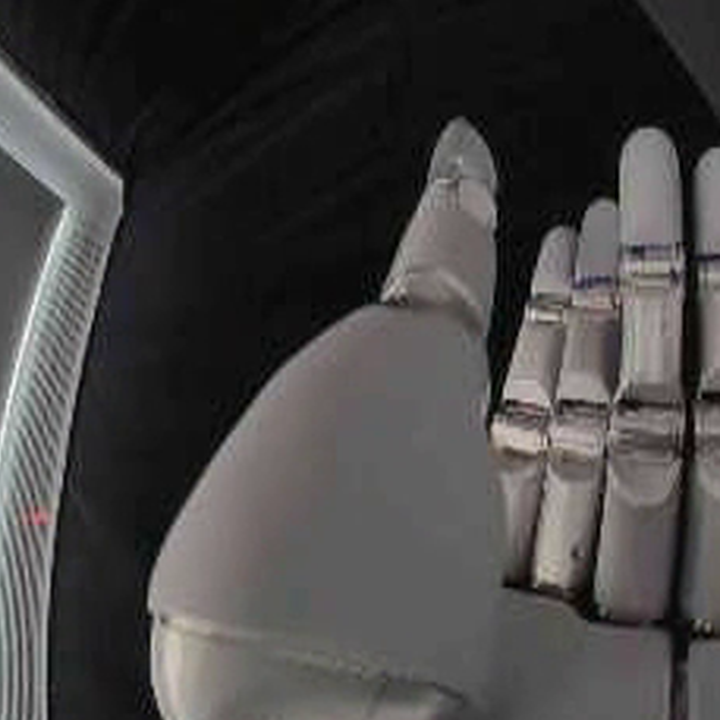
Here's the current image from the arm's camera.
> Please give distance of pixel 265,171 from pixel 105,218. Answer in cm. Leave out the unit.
78.4
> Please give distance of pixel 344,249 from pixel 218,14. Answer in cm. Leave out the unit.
85.4
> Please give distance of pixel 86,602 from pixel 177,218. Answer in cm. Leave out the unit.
82.8
